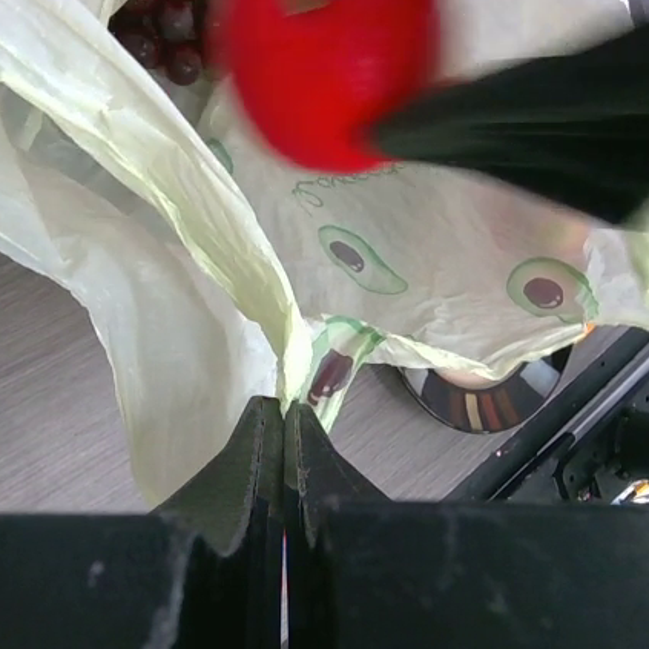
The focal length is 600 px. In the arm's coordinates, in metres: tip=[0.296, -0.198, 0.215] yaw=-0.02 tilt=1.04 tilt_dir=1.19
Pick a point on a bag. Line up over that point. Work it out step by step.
Bag: at (220, 283)
Going straight down, the gripper lands at: (90, 392)
Gap right in the picture ≈ -0.017 m (measured in the arm's xy plane; from this camera angle, the point appears right of the landing spot)
Gap up in the picture ≈ 0.031 m
Picture right, in the arm's axes = (cos(yaw), sin(yaw)) = (cos(-0.02), sin(-0.02)) = (1.000, -0.020)
Picture up, in the arm's axes = (-sin(yaw), cos(yaw)) = (0.020, 1.000)
Move = gap right × picture right + gap up × picture up = -0.017 × (1.000, -0.020) + 0.031 × (0.020, 1.000) = (-0.016, 0.031) m
Goal = tip + move = (0.296, -0.198) + (-0.016, 0.031) = (0.280, -0.167) m
Distance to move = √((-0.016)² + 0.031²) = 0.035 m
Lined up to begin with (within 0.02 m)? 0.035 ≥ 0.02, so no
